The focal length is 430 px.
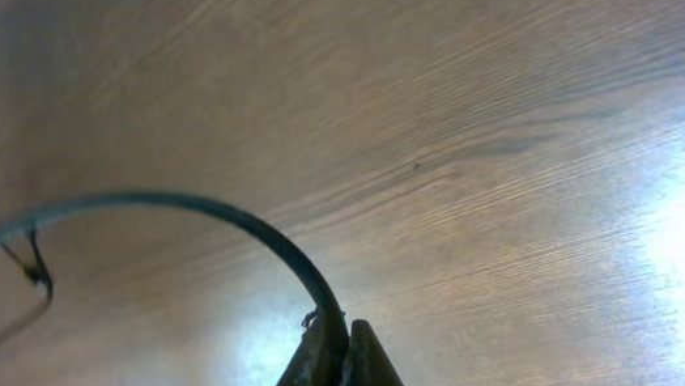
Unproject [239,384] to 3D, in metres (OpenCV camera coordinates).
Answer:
(-0.103, 0.192, 0.431)

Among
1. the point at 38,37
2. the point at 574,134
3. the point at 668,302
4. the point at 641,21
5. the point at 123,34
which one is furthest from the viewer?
the point at 38,37

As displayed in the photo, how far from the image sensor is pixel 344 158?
303 millimetres

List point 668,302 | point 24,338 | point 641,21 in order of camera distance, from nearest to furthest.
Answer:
point 641,21, point 668,302, point 24,338

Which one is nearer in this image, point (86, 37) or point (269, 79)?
point (269, 79)

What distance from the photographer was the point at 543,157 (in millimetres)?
263

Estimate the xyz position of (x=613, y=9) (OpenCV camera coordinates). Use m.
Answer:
(0.146, -0.099, 0.223)

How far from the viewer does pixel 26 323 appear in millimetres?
505

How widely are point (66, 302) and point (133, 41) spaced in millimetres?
314

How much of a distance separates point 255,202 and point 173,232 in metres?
0.094

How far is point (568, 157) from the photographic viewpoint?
0.258 metres

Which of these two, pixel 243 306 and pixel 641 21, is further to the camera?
pixel 243 306

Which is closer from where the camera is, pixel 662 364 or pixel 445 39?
pixel 445 39

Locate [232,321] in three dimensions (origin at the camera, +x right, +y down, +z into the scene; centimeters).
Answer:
(-10.3, 12.0, 40.0)

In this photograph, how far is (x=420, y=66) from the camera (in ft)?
0.863

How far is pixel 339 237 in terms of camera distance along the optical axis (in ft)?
1.079

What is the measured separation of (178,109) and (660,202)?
33.6 cm

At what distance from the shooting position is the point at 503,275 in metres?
0.301

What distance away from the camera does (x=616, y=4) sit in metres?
0.222

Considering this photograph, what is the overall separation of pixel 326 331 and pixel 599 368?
1.016ft

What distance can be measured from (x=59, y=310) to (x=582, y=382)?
520mm

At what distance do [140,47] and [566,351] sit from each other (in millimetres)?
388

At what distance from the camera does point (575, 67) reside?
0.238 m
